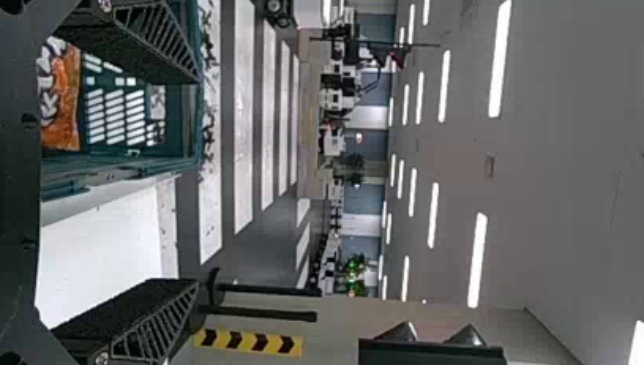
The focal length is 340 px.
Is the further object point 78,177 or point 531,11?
point 531,11

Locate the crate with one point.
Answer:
(134,163)

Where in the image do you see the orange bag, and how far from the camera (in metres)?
(62, 97), 0.347 metres

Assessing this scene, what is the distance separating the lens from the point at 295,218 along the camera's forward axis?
22.246 ft

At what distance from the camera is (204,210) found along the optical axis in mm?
2556

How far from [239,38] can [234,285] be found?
7.065 feet

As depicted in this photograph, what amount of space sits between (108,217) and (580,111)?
2957 millimetres

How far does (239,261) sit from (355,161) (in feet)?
33.158

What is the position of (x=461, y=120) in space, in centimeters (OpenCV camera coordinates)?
(209.4, -92.4, 508.3)

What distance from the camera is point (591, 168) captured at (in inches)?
89.81

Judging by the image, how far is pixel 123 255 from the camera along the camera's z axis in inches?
21.06

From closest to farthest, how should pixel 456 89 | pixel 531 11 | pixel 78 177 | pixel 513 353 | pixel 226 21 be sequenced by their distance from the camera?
pixel 78 177 → pixel 513 353 → pixel 226 21 → pixel 531 11 → pixel 456 89

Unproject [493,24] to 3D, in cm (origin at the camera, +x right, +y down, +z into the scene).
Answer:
(207.5, -191.5, 407.9)

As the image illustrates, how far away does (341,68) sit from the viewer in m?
8.925

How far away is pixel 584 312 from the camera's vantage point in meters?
2.266

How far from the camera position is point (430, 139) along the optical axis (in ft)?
23.314

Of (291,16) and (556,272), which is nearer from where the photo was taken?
(556,272)

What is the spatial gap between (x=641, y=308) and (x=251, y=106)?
335.6 cm

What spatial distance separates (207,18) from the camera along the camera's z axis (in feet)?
7.941
